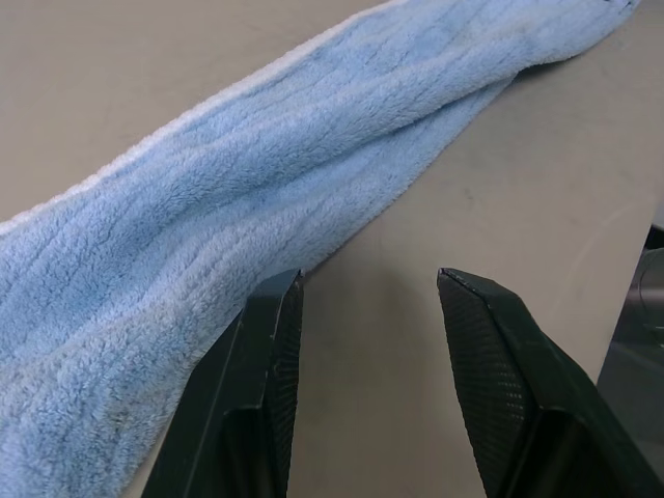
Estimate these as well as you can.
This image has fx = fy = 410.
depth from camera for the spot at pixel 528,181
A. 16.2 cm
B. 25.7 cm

A. 16.2 cm

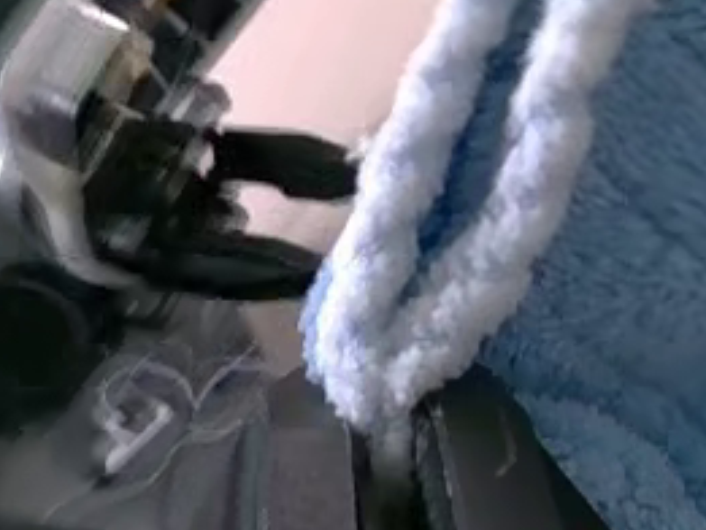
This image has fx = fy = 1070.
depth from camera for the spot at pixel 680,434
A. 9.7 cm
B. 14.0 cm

A. 9.7 cm

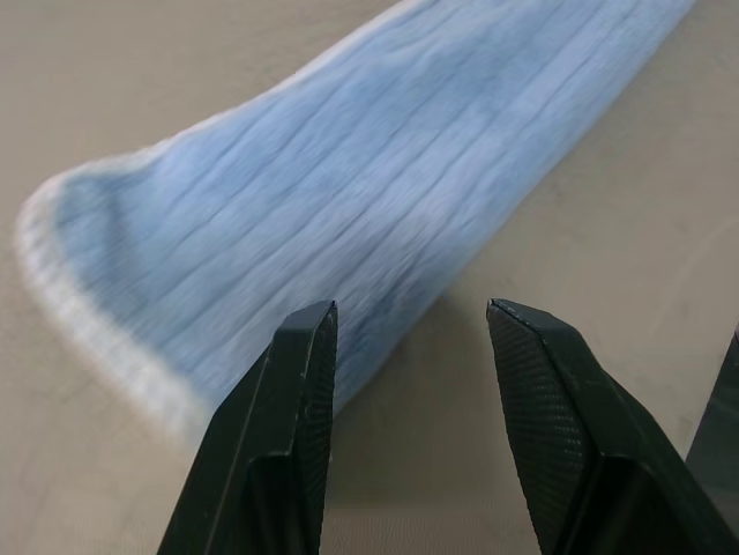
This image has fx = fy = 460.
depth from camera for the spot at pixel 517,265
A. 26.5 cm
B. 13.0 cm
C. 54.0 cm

B. 13.0 cm

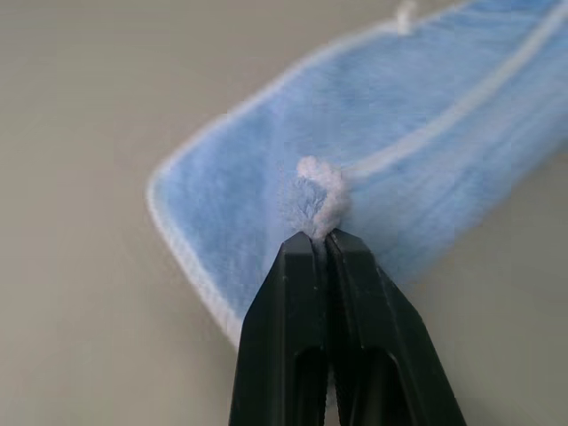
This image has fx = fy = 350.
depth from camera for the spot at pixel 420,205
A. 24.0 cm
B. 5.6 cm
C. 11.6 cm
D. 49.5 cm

C. 11.6 cm

